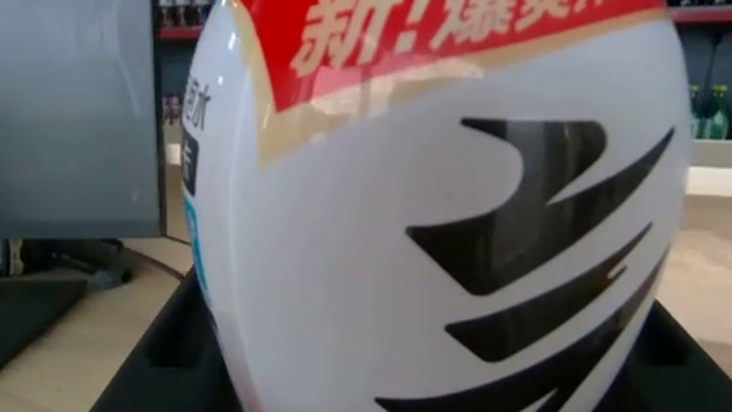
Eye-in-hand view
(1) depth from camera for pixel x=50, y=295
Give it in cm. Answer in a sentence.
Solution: The camera is separated from pixel x=50, y=295 by 51.9 cm.
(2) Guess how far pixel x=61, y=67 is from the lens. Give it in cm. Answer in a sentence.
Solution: The scene depth at pixel x=61, y=67 is 42.2 cm.
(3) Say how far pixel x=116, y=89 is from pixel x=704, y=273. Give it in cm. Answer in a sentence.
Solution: The direct distance between pixel x=116, y=89 and pixel x=704, y=273 works out to 52.2 cm.
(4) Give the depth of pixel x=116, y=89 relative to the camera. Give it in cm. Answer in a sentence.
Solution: Looking through the camera, pixel x=116, y=89 is about 42.1 cm away.
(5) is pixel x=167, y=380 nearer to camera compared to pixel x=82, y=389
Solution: yes
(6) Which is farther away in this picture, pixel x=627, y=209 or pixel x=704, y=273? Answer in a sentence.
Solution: Comparing how far pixel x=627, y=209 and pixel x=704, y=273 are from the camera, the farther is pixel x=704, y=273.
